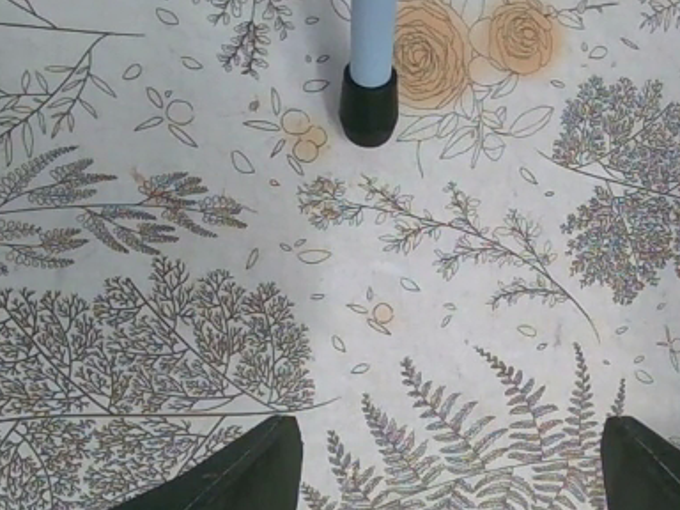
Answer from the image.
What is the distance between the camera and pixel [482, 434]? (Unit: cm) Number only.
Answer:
28.6
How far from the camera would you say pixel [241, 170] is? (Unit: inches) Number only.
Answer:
10.4
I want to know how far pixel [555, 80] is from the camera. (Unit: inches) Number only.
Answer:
11.4
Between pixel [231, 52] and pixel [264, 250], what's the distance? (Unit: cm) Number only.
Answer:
6.5
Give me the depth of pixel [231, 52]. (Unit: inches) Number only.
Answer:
10.3
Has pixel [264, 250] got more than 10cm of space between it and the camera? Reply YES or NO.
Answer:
YES
